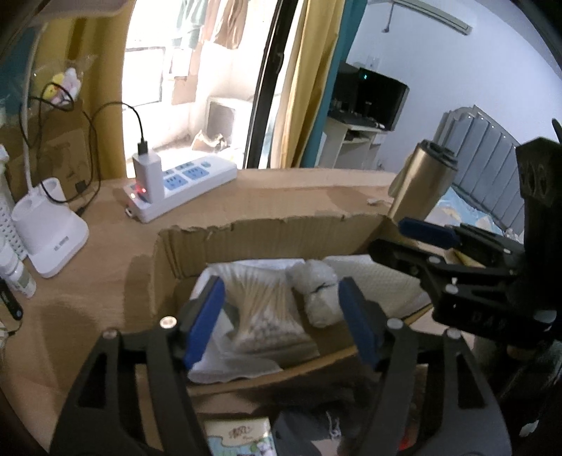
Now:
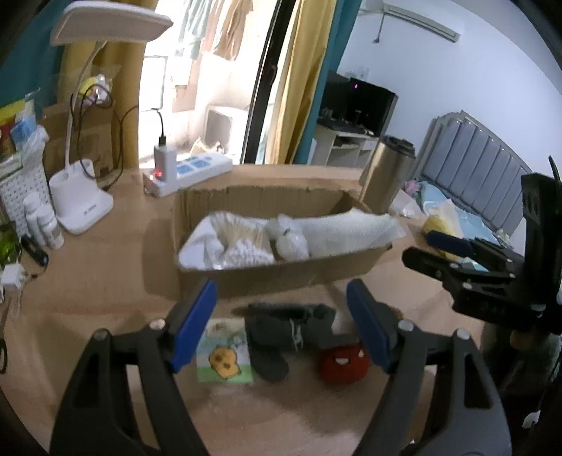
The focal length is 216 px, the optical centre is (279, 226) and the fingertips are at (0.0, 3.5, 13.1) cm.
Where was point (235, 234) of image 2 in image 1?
[248, 302]
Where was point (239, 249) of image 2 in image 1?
[255, 329]
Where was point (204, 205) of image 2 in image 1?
[200, 248]
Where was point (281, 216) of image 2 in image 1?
[312, 265]
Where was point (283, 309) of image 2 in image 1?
[318, 405]
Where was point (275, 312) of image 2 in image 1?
[308, 409]
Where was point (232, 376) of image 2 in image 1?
out of view
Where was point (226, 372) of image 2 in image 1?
out of view
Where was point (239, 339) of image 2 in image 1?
[264, 445]
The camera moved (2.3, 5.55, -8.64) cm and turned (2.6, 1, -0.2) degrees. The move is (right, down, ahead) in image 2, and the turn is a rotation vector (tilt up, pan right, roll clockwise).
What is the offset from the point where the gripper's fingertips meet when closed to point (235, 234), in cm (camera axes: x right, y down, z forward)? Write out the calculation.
In image 1: (248, 302)
Lens distortion: small
Without the rotation = (248, 302) rotated by (-2.6, -1, 0.2) degrees = (243, 313)
Shift in y = 313 - 234 = 79 px
Pixels from centre = 313 - 226 = 87 px
Depth = (focal length × move down - pixels from centre × move ahead) / shift = (216 × 5.55 - 87 × (-8.64)) / 79 = (1198.8 - (-751.68)) / 79 = 1950.48 / 79 = 24.7 cm
Right of the camera = (x - centre x) × depth / focal length = (235 - 279) × 24.7 / 216 = -5.0 cm
Down from the camera = (y - centre y) × depth / focal length = (234 - 226) × 24.7 / 216 = 0.9 cm
Offset = (right, down, depth) - fingertips = (-5.0, 0.9, 24.7) - (0.0, 3.5, 13.1) = (-5.0, -2.6, 11.6) cm
Between the fingers? no
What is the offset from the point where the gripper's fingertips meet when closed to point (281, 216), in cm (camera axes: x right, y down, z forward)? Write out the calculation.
In image 1: (312, 265)
Lens distortion: small
Without the rotation = (312, 265) rotated by (-2.6, -1, 0.2) degrees = (308, 275)
Shift in y = 275 - 216 = 59 px
Pixels from centre = 275 - 226 = 49 px
Depth = (focal length × move down - pixels from centre × move ahead) / shift = (216 × 5.55 - 49 × (-8.64)) / 59 = (1198.8 - (-423.36)) / 59 = 1622.16 / 59 = 27.5 cm
Right of the camera = (x - centre x) × depth / focal length = (281 - 279) × 27.5 / 216 = 0.3 cm
Down from the camera = (y - centre y) × depth / focal length = (216 - 226) × 27.5 / 216 = -1.3 cm
Offset = (right, down, depth) - fingertips = (0.3, -1.3, 27.5) - (0.0, 3.5, 13.1) = (0.3, -4.8, 14.4) cm
Between the fingers? no
